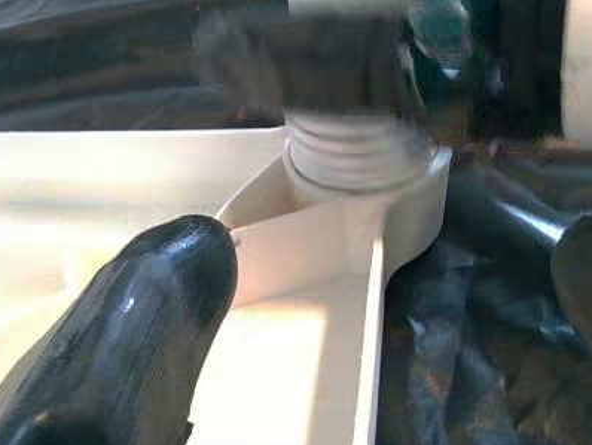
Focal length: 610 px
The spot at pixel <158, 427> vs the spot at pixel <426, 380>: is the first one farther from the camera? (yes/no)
No.
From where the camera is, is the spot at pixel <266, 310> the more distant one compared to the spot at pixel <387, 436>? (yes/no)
Yes.
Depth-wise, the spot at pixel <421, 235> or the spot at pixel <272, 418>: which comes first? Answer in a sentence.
The spot at pixel <272, 418> is nearer.
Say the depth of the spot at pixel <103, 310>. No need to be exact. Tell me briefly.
Looks like 3 inches.
